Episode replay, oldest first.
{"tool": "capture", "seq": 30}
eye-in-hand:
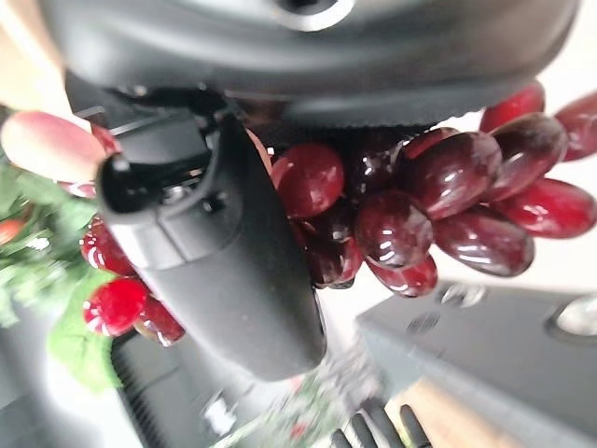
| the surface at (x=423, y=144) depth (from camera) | 3.6 inches |
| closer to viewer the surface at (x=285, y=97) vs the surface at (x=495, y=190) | the surface at (x=285, y=97) |
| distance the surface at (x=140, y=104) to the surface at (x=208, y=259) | 1.2 inches |
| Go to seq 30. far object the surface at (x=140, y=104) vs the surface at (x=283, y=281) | the surface at (x=283, y=281) |
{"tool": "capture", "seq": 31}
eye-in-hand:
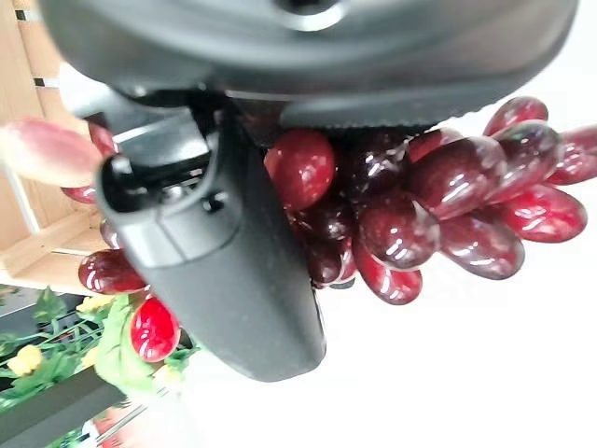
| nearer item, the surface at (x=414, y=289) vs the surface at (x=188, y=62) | the surface at (x=188, y=62) |
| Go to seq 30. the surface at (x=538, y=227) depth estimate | 4.1 inches |
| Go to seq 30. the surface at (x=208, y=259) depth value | 2.3 inches |
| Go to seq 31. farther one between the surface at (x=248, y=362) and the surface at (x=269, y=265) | the surface at (x=248, y=362) |
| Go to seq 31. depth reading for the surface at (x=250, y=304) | 2.8 inches |
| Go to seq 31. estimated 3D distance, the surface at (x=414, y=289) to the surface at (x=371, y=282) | 0.6 inches |
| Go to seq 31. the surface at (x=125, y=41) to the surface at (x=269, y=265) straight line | 1.9 inches |
